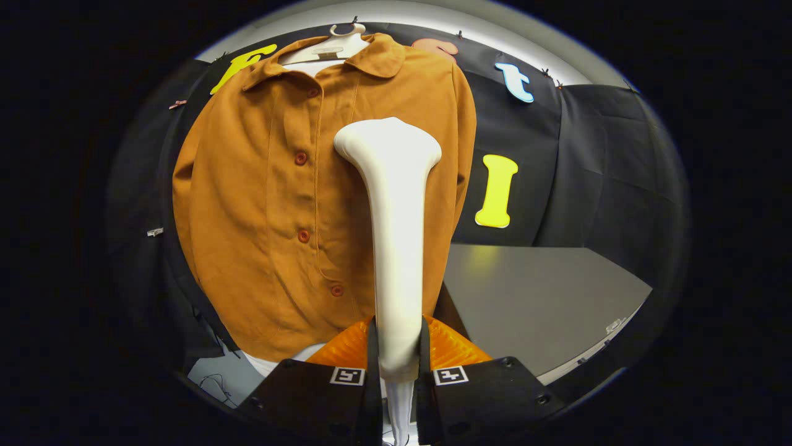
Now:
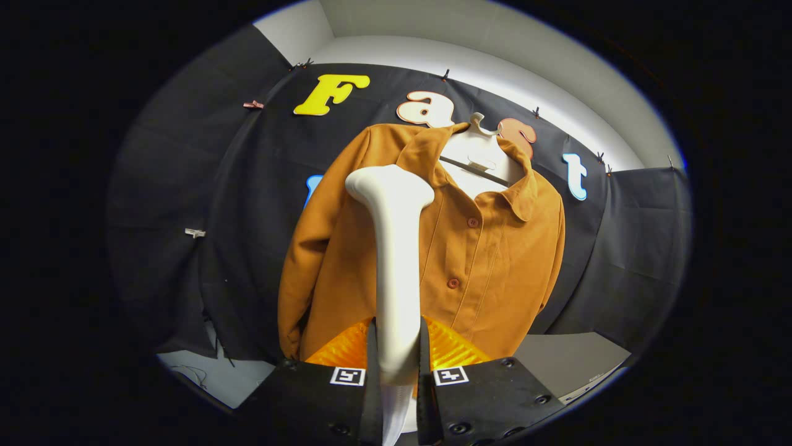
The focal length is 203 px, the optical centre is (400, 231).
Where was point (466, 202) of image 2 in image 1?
[300, 79]
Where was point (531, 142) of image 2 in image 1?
[452, 54]
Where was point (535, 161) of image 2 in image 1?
[460, 70]
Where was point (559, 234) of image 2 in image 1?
[457, 91]
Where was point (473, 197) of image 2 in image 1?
[313, 75]
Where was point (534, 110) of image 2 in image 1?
[457, 33]
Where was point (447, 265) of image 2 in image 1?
[288, 144]
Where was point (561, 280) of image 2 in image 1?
[527, 190]
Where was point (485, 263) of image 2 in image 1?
[336, 129]
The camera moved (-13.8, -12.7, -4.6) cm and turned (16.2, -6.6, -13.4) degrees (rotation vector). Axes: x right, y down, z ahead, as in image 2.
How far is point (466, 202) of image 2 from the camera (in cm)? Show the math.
Same point in image 1: (300, 79)
Lens distortion: too large to triangulate
Estimated depth ~ 25.3 cm
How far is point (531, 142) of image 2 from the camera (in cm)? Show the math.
Same point in image 1: (452, 54)
Lens distortion: too large to triangulate
Estimated depth ~ 66.5 cm
